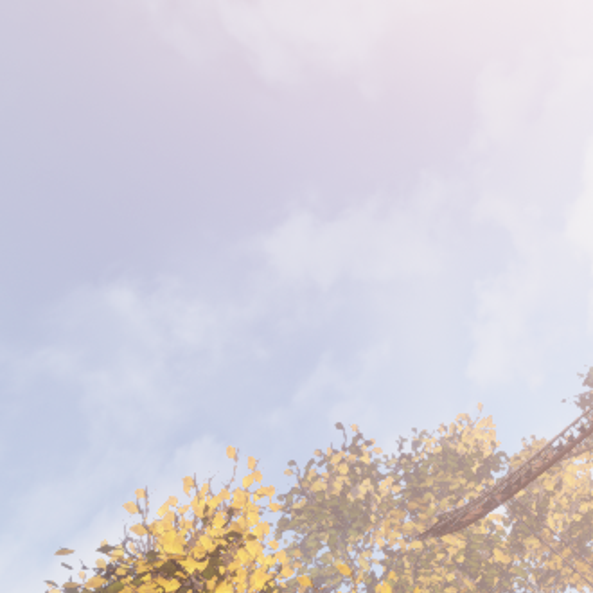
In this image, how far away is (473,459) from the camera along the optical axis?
206 feet

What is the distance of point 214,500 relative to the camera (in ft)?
69.8

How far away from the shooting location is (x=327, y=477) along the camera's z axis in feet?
223

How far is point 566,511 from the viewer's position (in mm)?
63799

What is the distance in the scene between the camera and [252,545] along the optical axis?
66.2ft

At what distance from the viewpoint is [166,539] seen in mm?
20669

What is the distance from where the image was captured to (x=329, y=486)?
214ft

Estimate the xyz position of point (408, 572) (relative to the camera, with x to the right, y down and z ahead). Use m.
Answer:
(12.78, 29.95, 62.65)

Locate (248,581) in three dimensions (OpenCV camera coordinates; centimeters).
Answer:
(-145, 1019, 2163)

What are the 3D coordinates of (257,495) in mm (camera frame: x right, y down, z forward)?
(-1184, 7364, 22274)

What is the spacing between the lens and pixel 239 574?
2090cm

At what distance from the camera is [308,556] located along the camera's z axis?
6221 cm
